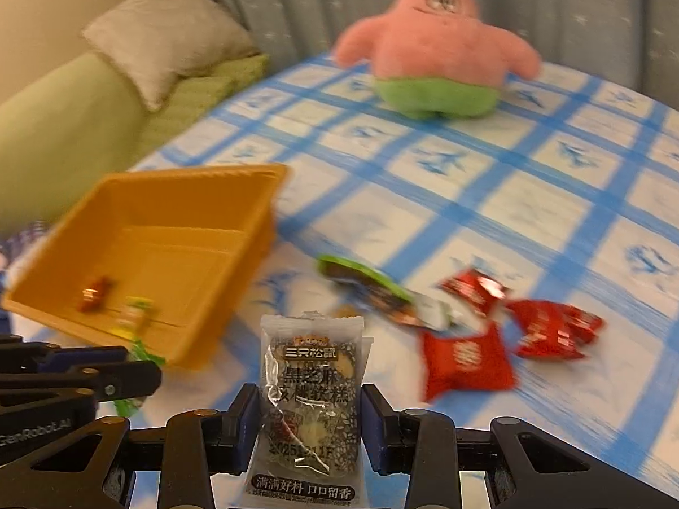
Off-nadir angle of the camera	46 deg
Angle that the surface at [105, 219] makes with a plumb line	14 deg
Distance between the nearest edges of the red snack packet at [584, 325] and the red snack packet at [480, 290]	4.8 cm
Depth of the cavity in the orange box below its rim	6.4 cm
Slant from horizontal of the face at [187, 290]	0 deg
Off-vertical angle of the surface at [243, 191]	16 deg
